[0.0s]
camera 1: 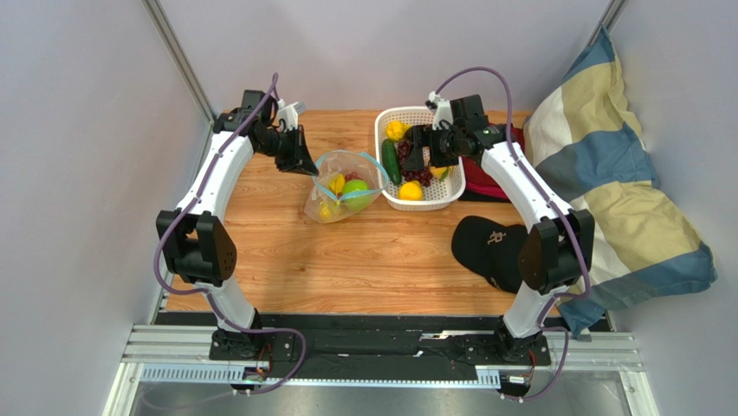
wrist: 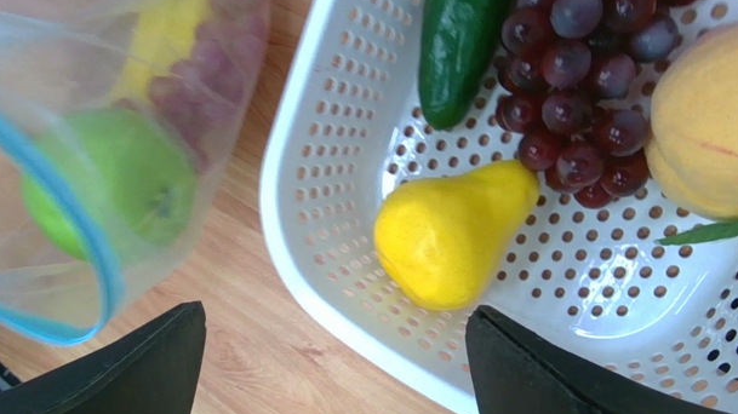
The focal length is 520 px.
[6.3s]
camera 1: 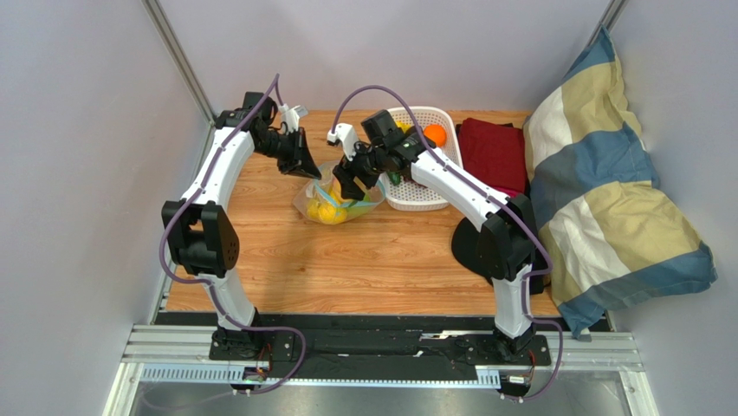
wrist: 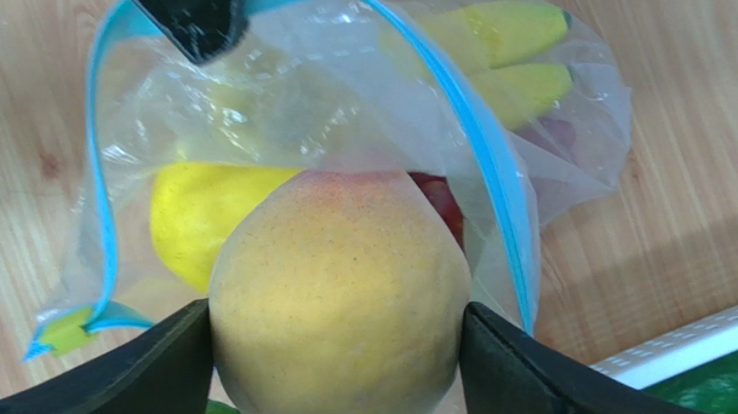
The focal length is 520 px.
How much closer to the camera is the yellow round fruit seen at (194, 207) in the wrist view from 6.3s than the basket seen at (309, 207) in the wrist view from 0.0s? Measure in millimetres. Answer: 89mm
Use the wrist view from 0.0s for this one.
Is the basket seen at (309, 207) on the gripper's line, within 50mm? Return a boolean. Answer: False
